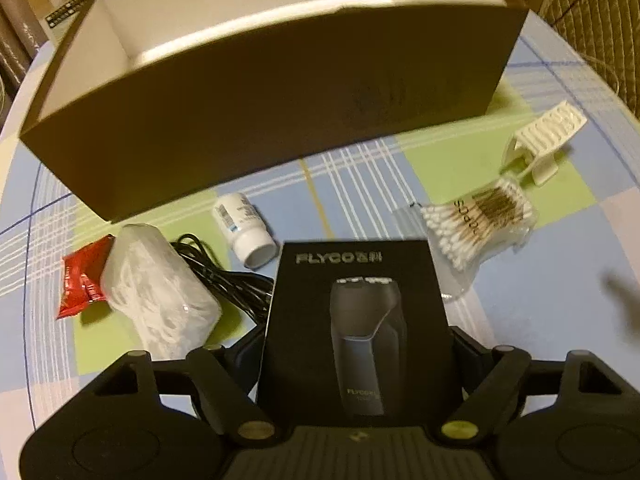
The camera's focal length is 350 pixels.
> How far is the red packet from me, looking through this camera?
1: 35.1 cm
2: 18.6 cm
2
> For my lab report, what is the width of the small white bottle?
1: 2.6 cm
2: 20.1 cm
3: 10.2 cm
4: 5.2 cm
1
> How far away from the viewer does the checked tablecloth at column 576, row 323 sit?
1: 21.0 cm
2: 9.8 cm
1
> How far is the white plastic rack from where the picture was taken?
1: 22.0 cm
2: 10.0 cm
1
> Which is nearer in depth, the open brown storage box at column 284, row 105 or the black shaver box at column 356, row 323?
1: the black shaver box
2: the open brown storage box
1
